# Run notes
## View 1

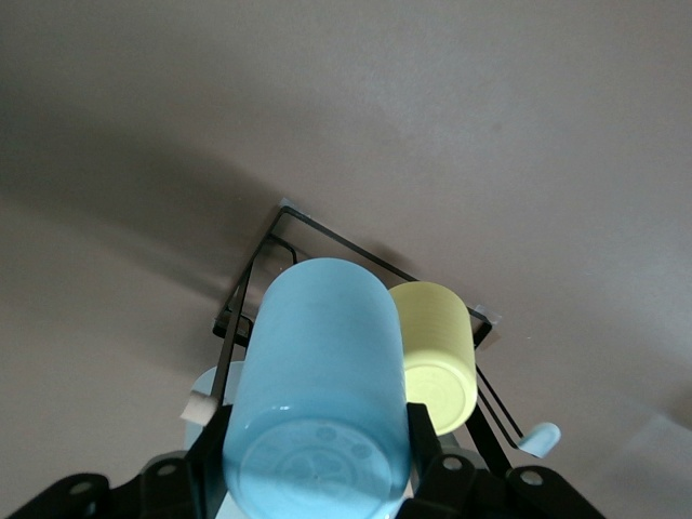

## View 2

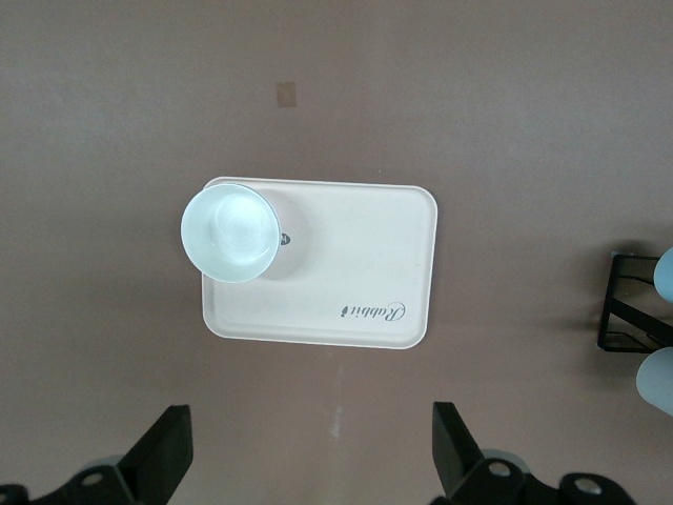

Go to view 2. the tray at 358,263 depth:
54 cm
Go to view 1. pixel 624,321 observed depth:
44 cm
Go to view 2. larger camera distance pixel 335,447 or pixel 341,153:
Pixel 335,447
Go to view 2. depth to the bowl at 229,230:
53 cm
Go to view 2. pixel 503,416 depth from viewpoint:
58 cm
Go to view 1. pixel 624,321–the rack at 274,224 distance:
38 cm
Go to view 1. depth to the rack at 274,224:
35 cm
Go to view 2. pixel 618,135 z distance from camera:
50 cm
